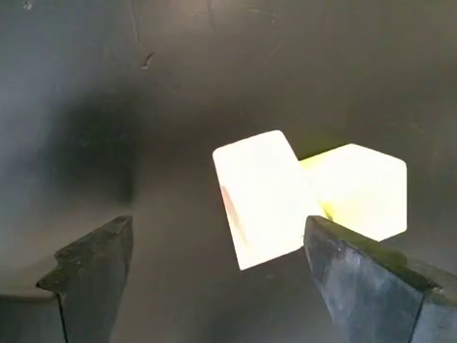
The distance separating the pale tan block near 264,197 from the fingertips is 19 mm.
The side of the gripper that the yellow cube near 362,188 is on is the right.
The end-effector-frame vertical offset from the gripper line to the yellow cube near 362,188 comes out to 16 mm up.
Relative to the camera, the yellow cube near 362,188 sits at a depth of 105 mm.
